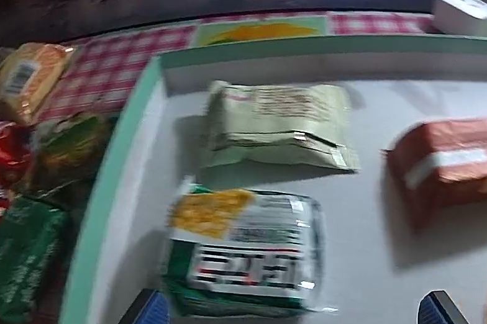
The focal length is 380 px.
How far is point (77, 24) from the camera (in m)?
0.347
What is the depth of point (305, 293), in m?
0.142
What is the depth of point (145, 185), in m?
0.213
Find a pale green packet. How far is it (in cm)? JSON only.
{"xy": [253, 123], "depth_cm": 20.8}
